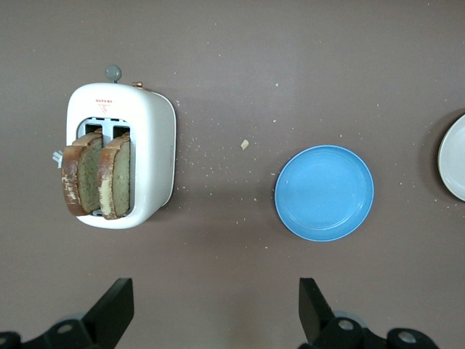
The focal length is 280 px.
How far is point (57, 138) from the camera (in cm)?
57.5
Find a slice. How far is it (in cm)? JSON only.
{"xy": [80, 163], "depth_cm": 35.7}
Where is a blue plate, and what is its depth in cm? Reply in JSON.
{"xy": [325, 190], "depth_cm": 57.8}
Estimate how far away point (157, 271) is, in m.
0.623
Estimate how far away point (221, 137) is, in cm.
56.8
